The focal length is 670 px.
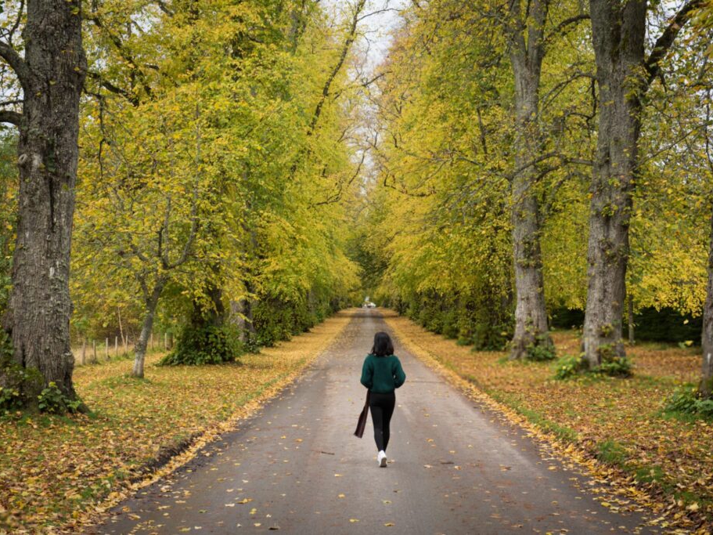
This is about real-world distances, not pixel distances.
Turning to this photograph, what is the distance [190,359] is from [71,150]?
11.8 m

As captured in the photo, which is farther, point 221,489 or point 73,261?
point 73,261

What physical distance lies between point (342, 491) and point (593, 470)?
3119 mm

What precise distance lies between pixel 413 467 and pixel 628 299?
19272 mm

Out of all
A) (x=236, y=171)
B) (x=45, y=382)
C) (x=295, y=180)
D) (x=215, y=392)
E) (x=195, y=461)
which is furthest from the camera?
(x=295, y=180)

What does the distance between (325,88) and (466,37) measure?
31.2 feet

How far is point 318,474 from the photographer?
7546mm

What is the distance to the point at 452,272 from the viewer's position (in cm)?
2808

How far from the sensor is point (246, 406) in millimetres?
13296

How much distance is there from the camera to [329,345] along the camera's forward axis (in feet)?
110

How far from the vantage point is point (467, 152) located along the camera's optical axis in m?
22.9

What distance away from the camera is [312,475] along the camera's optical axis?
7.50 m

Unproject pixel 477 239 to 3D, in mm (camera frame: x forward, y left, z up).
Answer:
(24269, -4361, 1020)

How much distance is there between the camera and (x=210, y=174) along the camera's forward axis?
1707 cm

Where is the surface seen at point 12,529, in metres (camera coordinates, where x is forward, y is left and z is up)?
(5.40, 2.75, -2.10)

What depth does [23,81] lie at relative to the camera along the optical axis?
997 centimetres

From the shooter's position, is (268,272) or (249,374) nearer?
(249,374)

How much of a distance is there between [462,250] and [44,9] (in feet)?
58.3

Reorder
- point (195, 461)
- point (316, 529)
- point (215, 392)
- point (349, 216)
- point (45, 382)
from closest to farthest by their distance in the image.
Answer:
point (316, 529)
point (195, 461)
point (45, 382)
point (215, 392)
point (349, 216)

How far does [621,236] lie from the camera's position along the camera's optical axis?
49.6ft

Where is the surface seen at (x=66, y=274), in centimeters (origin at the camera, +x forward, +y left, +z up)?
(1038, 447, -11)

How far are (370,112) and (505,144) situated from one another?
58.6 ft

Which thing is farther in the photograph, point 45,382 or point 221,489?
point 45,382
